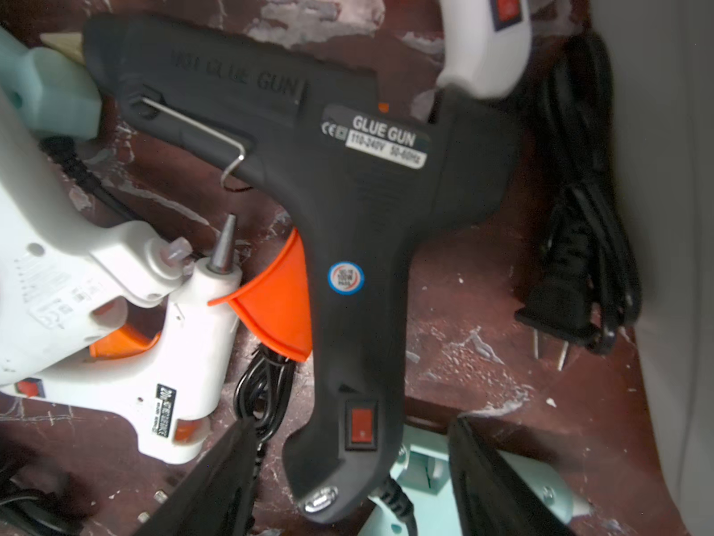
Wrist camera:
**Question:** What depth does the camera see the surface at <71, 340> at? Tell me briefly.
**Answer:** The camera is 0.114 m from the surface at <71, 340>.

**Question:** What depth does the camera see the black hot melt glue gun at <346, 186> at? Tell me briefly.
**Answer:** The camera is 0.094 m from the black hot melt glue gun at <346, 186>.

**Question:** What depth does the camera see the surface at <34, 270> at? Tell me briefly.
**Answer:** The camera is 0.100 m from the surface at <34, 270>.

